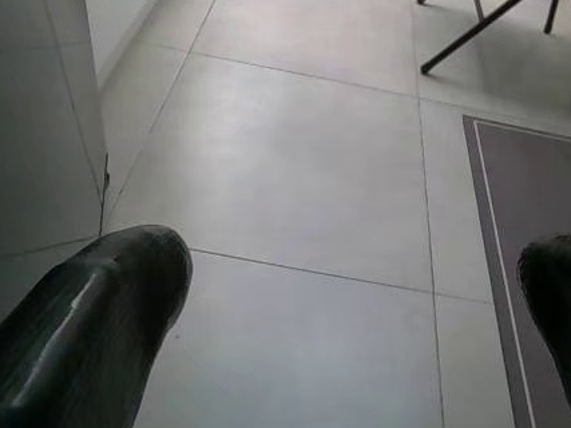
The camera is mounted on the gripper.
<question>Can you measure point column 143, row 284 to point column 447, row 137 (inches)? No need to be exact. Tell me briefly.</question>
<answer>Measured in 3D, the distance from point column 143, row 284 to point column 447, row 137 is 48 inches.</answer>
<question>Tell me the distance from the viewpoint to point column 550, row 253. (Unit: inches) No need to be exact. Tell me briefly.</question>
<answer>The camera is separated from point column 550, row 253 by 4 inches.</answer>
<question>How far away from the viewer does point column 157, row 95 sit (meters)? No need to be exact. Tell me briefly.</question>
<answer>The estimated depth of point column 157, row 95 from the camera is 1.17 meters.</answer>
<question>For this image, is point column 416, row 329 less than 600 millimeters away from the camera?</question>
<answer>No.</answer>
